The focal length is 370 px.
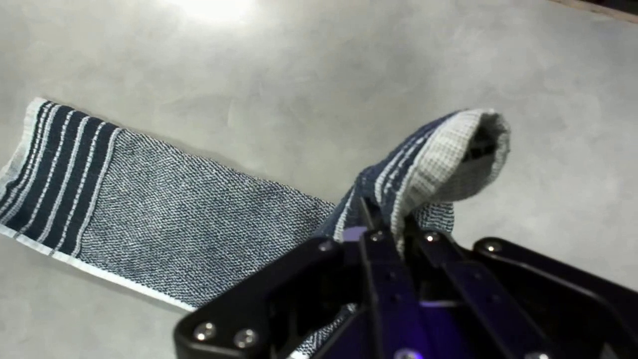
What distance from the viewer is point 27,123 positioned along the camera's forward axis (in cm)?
40.9

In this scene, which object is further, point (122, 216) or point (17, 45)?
point (17, 45)

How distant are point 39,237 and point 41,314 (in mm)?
83

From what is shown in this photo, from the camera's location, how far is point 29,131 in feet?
1.339

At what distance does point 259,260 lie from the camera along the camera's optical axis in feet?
1.185

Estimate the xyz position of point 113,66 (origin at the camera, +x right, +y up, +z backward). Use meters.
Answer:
(-0.230, 0.129, -0.410)

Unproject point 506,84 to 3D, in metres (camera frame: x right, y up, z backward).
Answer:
(0.180, 0.094, -0.353)

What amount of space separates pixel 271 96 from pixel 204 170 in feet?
0.339

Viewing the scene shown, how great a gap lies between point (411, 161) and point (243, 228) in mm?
255

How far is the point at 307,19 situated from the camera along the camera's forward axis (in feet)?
1.258

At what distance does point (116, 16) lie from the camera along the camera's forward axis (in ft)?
1.361

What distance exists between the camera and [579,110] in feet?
1.126

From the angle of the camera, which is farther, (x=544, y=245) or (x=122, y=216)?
(x=122, y=216)

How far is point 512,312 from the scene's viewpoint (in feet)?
0.275

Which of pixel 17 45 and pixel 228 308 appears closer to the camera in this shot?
pixel 228 308

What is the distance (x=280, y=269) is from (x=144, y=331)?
13.56 inches

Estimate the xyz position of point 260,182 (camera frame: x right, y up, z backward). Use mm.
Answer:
(-60, -1, -370)

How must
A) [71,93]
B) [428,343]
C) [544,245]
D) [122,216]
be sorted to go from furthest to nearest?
1. [71,93]
2. [122,216]
3. [544,245]
4. [428,343]

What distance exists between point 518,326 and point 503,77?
33.4 cm

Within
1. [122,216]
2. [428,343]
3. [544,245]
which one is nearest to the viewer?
[428,343]

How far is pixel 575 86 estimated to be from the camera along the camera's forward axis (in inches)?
13.59

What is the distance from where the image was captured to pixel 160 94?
1.308 feet

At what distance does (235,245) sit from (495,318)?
1.021 ft
